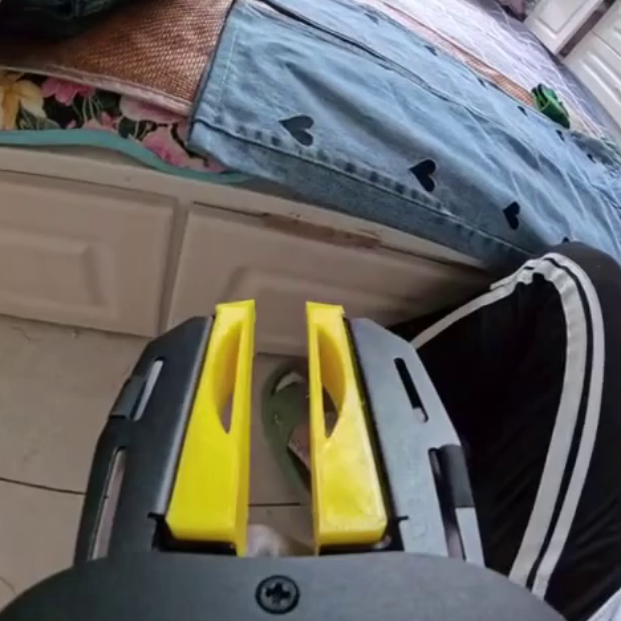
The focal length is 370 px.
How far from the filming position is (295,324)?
111.5 centimetres

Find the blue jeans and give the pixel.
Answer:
(385, 125)

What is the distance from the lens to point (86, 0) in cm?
48.6

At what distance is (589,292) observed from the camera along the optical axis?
0.600 m

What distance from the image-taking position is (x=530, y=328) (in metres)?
0.687

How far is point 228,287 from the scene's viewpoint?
0.957m

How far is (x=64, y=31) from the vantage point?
488 mm
